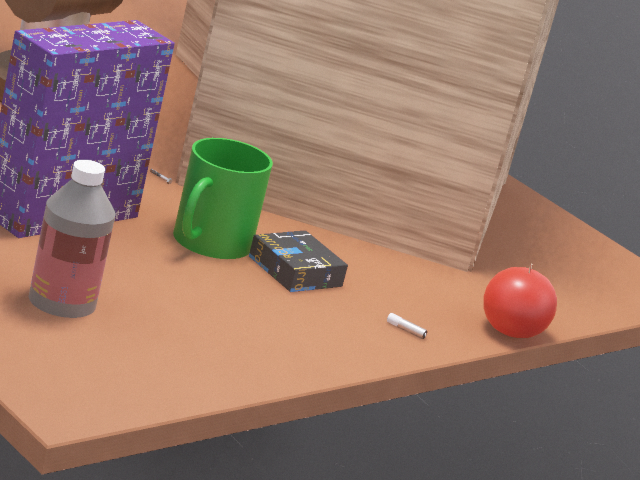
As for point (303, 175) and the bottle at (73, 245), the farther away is point (303, 175).
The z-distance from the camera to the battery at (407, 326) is 213 centimeters.
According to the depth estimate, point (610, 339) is 226 centimeters from the camera.
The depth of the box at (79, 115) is 210 centimeters.
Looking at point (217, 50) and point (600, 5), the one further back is point (600, 5).
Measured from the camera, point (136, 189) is 221 centimeters away.
